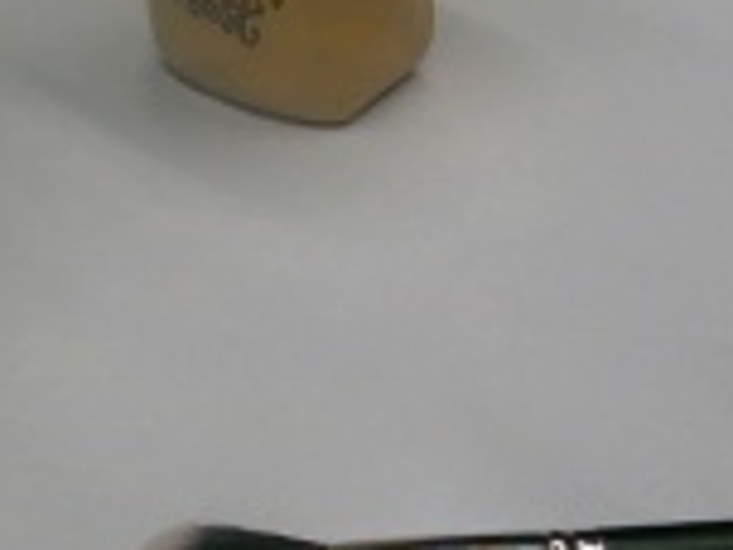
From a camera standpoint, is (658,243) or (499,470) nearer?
(499,470)

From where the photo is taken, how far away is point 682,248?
0.26 metres

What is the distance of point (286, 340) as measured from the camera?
23.2 cm

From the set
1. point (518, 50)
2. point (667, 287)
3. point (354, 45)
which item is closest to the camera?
point (667, 287)

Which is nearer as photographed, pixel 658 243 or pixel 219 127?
pixel 658 243

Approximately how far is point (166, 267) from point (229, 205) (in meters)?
0.03

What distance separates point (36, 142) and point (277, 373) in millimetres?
114

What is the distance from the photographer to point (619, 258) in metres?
0.26

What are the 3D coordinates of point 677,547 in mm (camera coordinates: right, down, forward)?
(51, 45, 177)

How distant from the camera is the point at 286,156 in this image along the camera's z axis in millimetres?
286

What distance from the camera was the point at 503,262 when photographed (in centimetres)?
25.5

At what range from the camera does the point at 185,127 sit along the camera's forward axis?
29.6 centimetres

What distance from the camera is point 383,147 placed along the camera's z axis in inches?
11.49

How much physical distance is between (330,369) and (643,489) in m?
0.07

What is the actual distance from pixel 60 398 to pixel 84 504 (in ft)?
0.09

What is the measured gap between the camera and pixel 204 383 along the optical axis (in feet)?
0.72

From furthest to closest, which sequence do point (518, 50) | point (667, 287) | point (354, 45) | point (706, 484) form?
point (518, 50), point (354, 45), point (667, 287), point (706, 484)

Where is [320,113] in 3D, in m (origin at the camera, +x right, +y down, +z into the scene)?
(-0.013, -0.046, 0.293)

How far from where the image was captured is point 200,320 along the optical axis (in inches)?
9.27

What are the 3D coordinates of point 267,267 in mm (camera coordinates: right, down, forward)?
(-24, -2, 250)

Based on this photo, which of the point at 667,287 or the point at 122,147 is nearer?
the point at 667,287

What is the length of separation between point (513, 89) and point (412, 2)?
0.05 meters

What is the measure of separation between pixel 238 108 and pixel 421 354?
0.11m
